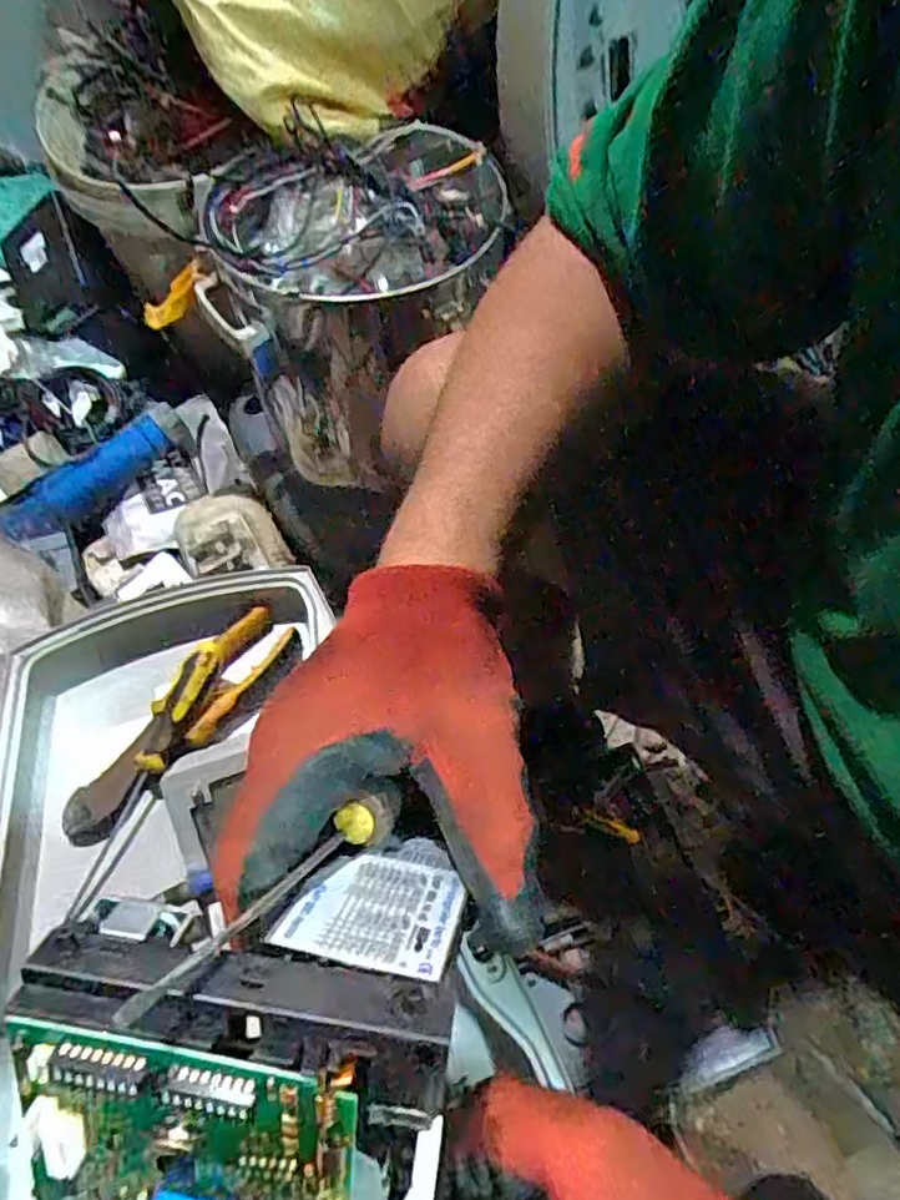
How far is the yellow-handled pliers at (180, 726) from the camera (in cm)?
46.1
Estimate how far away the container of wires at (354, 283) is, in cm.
76.7
